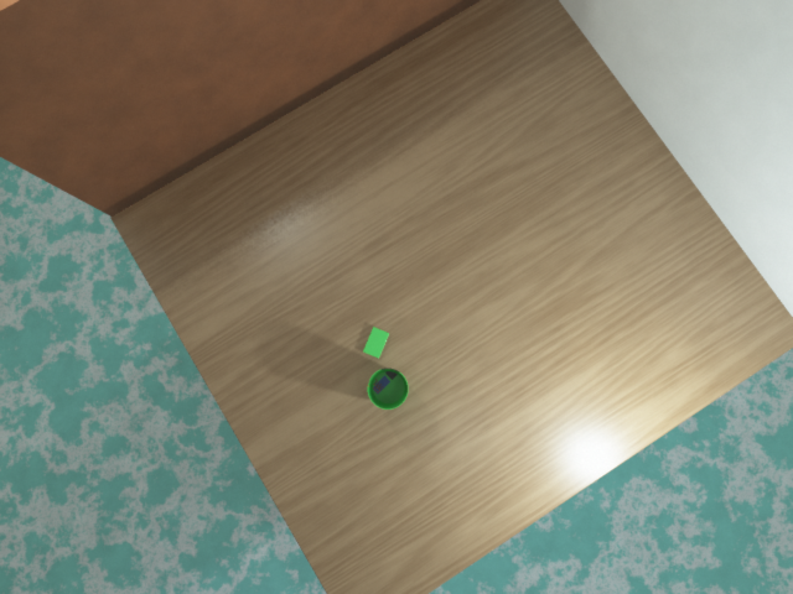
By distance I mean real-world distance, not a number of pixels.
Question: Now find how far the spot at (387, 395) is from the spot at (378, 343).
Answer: approximately 0.098 m

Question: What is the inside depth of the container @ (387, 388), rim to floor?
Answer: approximately 0.075 m

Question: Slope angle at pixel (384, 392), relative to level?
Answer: approximately 1°

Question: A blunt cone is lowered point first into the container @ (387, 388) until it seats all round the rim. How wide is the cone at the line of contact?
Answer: approximately 0.068 m

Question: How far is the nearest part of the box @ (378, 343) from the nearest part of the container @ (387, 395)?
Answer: approximately 0.025 m

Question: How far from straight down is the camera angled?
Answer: approximately 8°

